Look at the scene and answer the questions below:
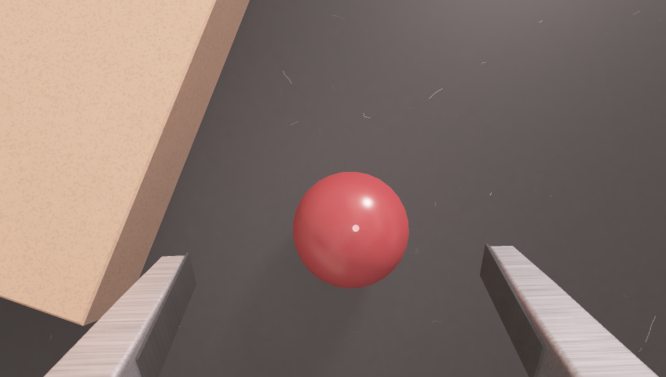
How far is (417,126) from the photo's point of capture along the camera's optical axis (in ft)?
0.602

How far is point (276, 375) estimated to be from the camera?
0.169 metres

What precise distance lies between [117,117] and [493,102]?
15.2 centimetres

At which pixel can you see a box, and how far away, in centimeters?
(97, 138), 14.4 centimeters

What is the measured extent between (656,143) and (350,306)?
0.505 feet

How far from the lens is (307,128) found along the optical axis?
0.181 meters

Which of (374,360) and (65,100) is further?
(374,360)

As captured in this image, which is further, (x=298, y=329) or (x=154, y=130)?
(x=298, y=329)

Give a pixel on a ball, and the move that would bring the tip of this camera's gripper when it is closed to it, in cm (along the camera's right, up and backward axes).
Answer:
(350, 230), offset (0.4, 1.0, -0.5)

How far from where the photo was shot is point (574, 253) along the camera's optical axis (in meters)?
0.180

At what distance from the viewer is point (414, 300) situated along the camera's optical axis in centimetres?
17.5

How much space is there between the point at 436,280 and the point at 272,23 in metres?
0.133

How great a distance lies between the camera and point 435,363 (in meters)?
0.172

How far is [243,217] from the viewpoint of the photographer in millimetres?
176

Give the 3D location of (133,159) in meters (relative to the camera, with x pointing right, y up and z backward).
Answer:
(-0.068, 0.010, -0.144)

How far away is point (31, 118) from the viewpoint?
14.4 cm

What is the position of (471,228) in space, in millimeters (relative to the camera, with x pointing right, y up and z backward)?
(59, -17, -179)

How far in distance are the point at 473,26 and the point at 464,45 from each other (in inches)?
0.41

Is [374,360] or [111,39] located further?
[374,360]
